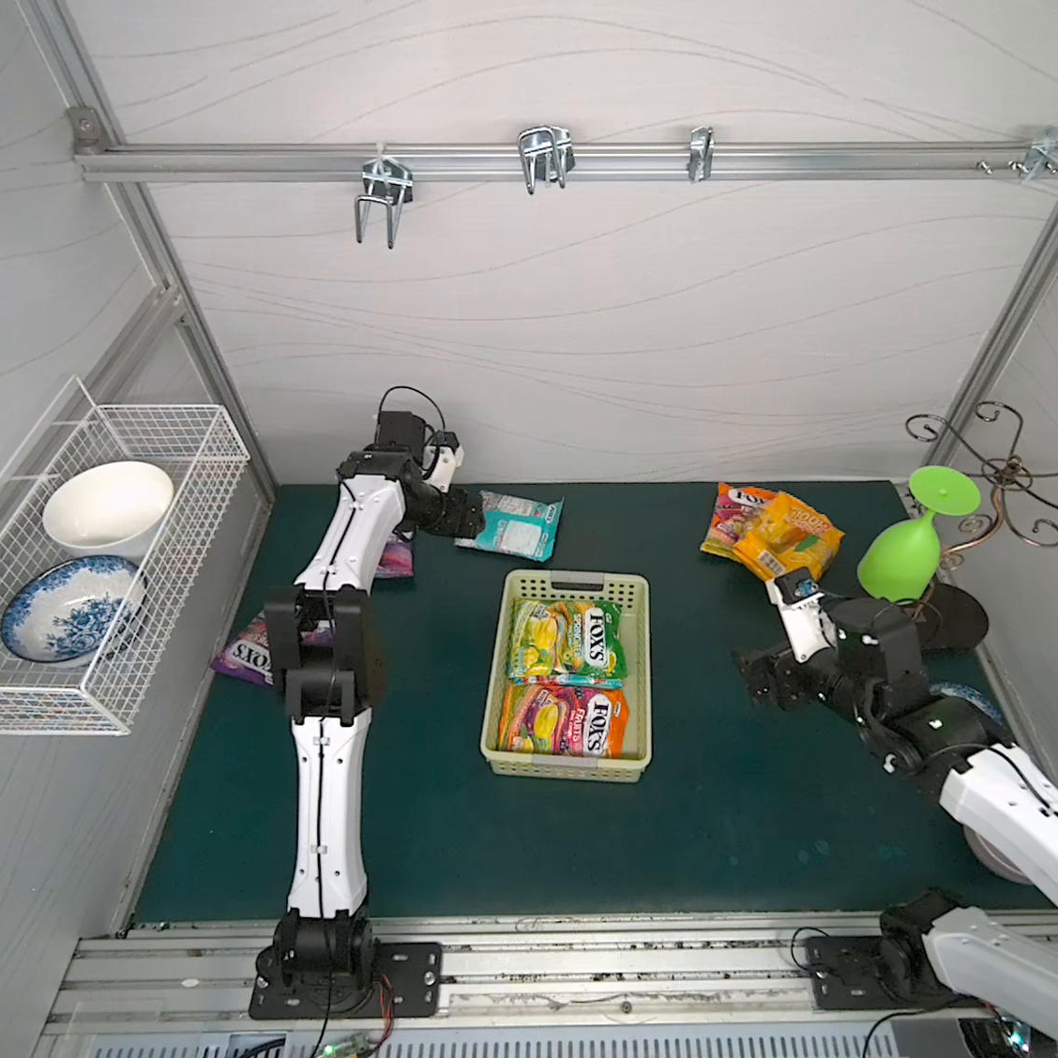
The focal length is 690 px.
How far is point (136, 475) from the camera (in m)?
0.716
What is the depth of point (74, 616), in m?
0.665
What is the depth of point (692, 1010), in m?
0.737
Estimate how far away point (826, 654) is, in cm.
70.2
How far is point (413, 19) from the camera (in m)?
0.744
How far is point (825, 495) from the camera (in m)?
1.152
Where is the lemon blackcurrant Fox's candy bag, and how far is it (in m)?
(580, 720), 0.925 m
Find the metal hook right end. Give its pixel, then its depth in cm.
(1040, 155), 79.2 cm
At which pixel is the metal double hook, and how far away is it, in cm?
(387, 180), 80.5 cm
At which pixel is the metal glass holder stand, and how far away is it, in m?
(1013, 478), 0.817 m
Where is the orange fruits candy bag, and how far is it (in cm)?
(735, 507), 119.6 cm
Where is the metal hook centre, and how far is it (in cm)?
(551, 149), 78.3 cm
